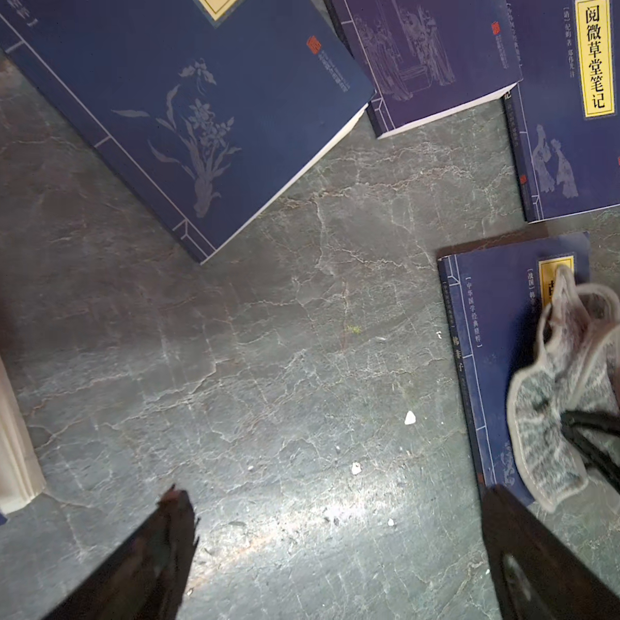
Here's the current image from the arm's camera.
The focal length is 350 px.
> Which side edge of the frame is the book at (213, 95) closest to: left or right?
Left.
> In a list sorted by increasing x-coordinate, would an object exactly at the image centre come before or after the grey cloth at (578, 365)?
Before.
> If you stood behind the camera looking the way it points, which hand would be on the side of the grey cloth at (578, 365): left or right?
Right.
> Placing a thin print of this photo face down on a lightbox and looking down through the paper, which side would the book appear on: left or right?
Right.
